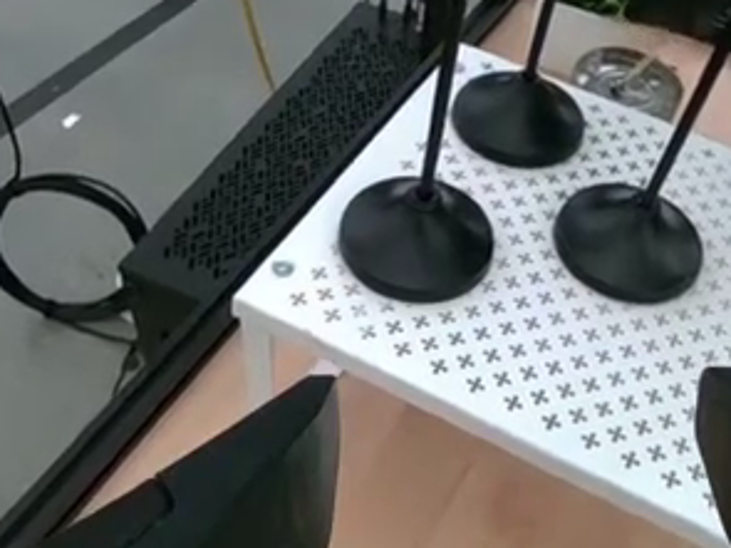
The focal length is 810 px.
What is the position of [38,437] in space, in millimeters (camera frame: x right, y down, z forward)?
(-529, 266, 1360)

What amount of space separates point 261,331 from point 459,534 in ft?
0.51

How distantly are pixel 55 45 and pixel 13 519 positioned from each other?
73.83 inches

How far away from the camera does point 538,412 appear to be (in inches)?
11.91

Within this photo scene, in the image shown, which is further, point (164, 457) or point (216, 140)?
point (216, 140)

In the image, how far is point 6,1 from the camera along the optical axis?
2.15 metres

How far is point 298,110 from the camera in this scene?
1045mm

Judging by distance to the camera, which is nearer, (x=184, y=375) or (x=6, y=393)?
(x=184, y=375)

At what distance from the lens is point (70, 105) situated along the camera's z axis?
189.5cm

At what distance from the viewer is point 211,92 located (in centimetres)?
194.7

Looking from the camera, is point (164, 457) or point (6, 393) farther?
point (6, 393)

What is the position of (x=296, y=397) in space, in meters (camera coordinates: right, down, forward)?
(-0.008, 0.015, 0.098)

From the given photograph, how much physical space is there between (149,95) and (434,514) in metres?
1.70

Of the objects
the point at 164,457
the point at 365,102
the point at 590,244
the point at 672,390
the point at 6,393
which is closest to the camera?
the point at 672,390

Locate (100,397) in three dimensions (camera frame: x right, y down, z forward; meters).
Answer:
(-0.447, 0.210, 1.413)

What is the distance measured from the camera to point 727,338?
0.33 m

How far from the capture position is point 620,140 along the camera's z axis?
1.346 feet

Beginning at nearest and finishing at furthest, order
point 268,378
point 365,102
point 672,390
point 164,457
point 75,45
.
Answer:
point 672,390 < point 268,378 < point 164,457 < point 365,102 < point 75,45

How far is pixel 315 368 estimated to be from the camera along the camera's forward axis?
0.47 meters

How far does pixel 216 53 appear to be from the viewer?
80.69 inches

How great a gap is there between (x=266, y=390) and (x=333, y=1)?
2.04m

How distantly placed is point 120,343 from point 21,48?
3.113 ft

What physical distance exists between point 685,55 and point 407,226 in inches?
19.26
